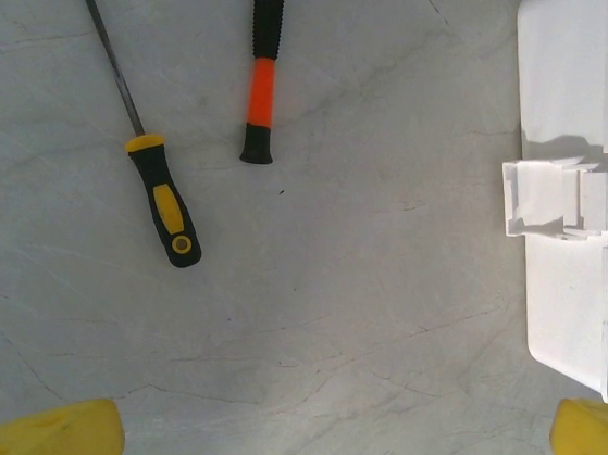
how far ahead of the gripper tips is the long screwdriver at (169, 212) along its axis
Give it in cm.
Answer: Approx. 11.3 centimeters.
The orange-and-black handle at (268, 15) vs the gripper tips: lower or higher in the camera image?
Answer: In the camera image, the orange-and-black handle at (268, 15) appears higher than the gripper tips.
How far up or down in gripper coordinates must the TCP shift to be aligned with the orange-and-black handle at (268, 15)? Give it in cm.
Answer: You'd move 8.9 centimeters up.
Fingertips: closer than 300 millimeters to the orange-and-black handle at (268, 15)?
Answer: yes
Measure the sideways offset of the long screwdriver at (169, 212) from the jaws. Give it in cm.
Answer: Maybe 7.4 centimeters left.
